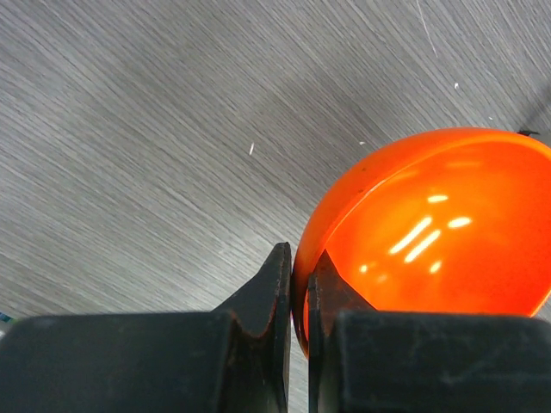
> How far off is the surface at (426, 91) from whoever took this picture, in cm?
It's roughly 23.0 centimetres from the lens.
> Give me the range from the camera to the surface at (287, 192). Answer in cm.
The surface at (287, 192) sits about 23.4 centimetres away.
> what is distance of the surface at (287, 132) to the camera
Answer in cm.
Somewhere near 22.4 centimetres.
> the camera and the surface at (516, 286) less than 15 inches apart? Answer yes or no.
yes
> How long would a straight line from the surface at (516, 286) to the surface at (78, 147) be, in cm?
They're about 22.6 centimetres apart.
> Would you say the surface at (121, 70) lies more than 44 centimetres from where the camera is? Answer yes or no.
no
